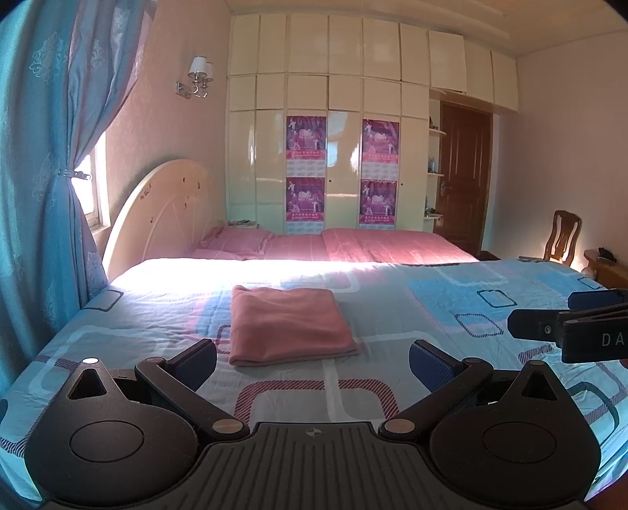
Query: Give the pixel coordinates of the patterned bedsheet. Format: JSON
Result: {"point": [393, 310]}
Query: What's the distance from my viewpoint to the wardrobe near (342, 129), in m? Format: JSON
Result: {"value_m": 2.73}
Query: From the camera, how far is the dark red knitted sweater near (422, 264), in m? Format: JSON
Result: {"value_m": null}
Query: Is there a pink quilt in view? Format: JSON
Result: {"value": true}
